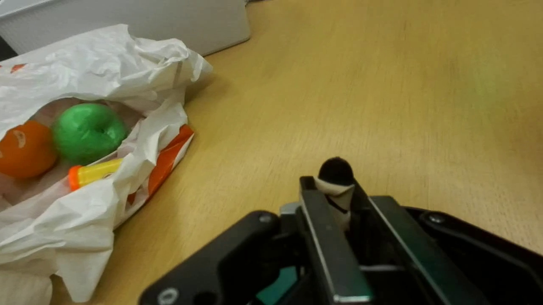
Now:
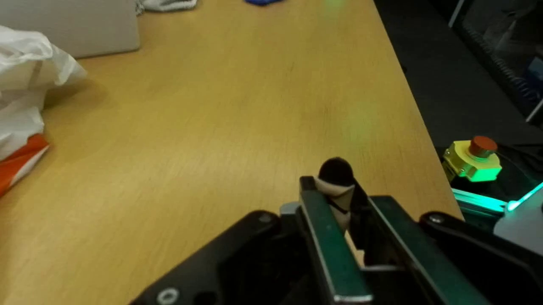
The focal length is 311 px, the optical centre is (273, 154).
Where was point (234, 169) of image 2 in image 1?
[355, 139]
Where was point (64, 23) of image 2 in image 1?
[190, 26]
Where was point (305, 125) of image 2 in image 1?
[428, 86]
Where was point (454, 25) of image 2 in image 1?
out of view
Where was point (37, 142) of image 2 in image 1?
[186, 131]
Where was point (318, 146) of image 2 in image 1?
[448, 107]
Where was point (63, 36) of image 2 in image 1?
[190, 38]
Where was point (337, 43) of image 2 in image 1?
out of view
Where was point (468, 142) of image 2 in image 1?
out of view
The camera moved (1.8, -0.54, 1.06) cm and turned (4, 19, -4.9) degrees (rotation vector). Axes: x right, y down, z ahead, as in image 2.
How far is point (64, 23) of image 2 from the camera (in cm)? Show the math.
Same point in image 1: (190, 26)
Lens distortion: small
With the camera's turn undone = (190, 26) rotated by (-4, -19, 4.9) degrees = (81, 21)
Parallax in x = 81 - 64 = 17 px
Pixels from centre = 81 - 273 = -192 px
Depth = (focal length * move right - pixels from centre * move ahead) / parallax = (311 * 1.8 - (-192) * 1.06) / 17 = (559.8 - (-203.52)) / 17 = 763.32 / 17 = 44.9 cm
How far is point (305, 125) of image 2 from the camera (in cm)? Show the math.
Same point in image 1: (428, 86)
Lens distortion: small
With the camera's turn undone = (428, 86) rotated by (-4, -19, 4.9) degrees = (317, 122)
Parallax in x = 317 - 305 = 12 px
Pixels from centre = 317 - 273 = 44 px
Depth = (focal length * move right - pixels from centre * move ahead) / parallax = (311 * 1.8 - 44 * 1.06) / 12 = (559.8 - 46.64) / 12 = 513.16 / 12 = 42.8 cm
